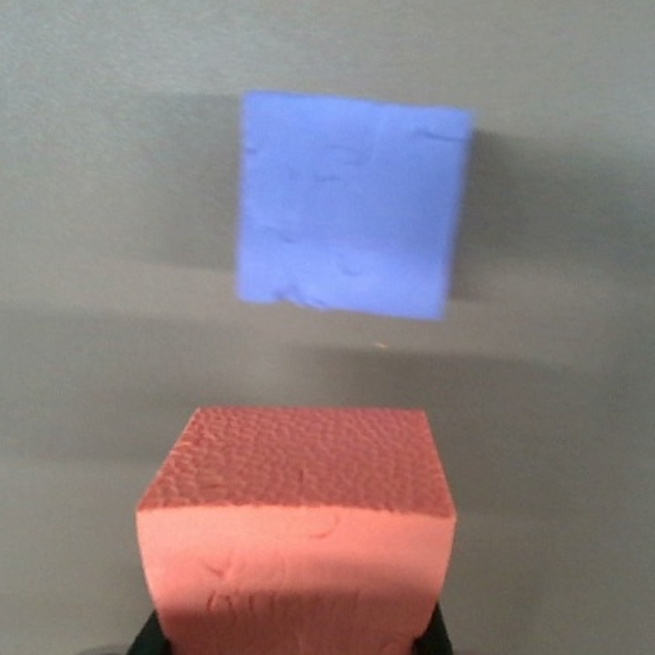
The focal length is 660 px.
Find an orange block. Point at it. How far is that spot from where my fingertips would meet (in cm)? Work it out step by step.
Where the fingertips would meet: pixel (300, 641), depth ≈ 16.4 cm
Orange block: pixel (297, 525), depth ≈ 12.2 cm
Ahead = object depth − fingertip depth = 12.2 − 16.4 = -4.2 cm
Right of the fingertips ≈ 0.2 cm
Down from the fingertips ≈ -3.8 cm
Straight-line distance = √(ahead² + right² + down²) = √((-4.2)² + 0.2² + (-3.8)²) = 5.7 cm
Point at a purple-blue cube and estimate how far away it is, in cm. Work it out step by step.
Position in the image: (349, 198)
Edge pixels: (241, 195), (457, 215)
Size in pixels = √((457 − 241)² + (215 − 195)²) = 217 px
Physical size ≈ 6.1 cm
Distance from the camera = focal length × physical size ÷ size in pixels = 660 × 6.1 ÷ 217 = 18.6 cm
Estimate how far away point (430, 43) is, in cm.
21.9
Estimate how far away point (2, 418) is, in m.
0.273
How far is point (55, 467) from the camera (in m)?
0.282
